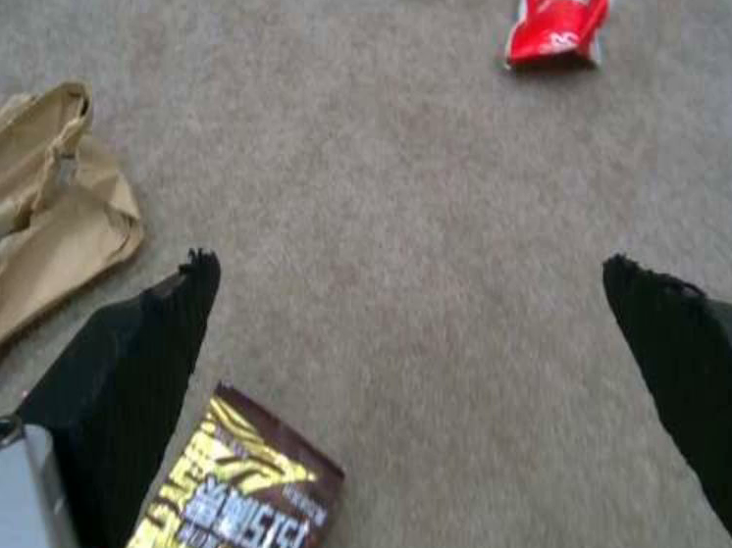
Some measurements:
**What's the camera depth reading for the red packet located at (558, 8)?
A: 298 cm B: 154 cm C: 41 cm D: 80 cm**
C: 41 cm

**What distance separates the scrap located at (3, 242) from the camera?
A: 12 cm B: 25 cm C: 6 cm**
B: 25 cm

**Please tell me the depth of the point at (51, 392) as seen from the camera.
A: 7 cm B: 4 cm**
A: 7 cm

**At what distance from the camera does the point at (255, 336) appear?
A: 158 cm B: 89 cm C: 50 cm D: 28 cm**
D: 28 cm

**Determine the distance from the scrap located at (3, 242) to the point at (51, 392).
A: 37 cm B: 22 cm**
B: 22 cm

